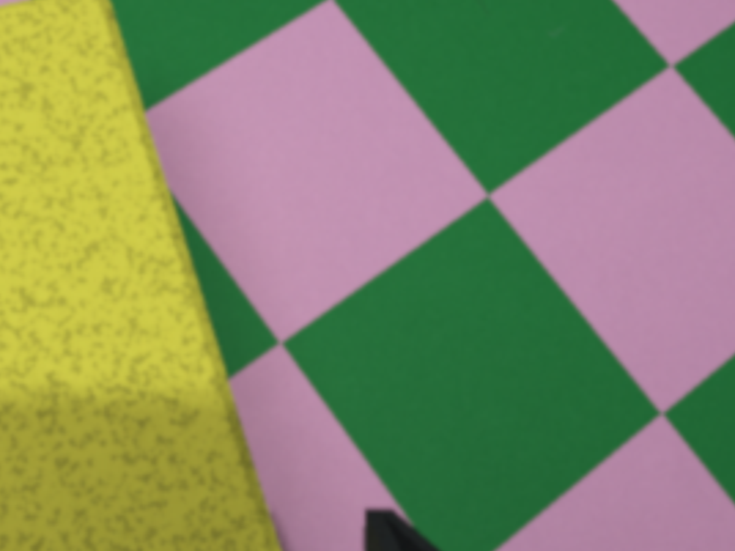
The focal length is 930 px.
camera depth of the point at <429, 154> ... 19.8 centimeters.
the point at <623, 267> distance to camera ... 20.3 centimeters.
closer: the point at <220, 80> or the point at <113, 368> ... The point at <113, 368>.
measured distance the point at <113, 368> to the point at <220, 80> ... 7.9 centimeters.
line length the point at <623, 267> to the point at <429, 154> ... 4.6 centimeters.
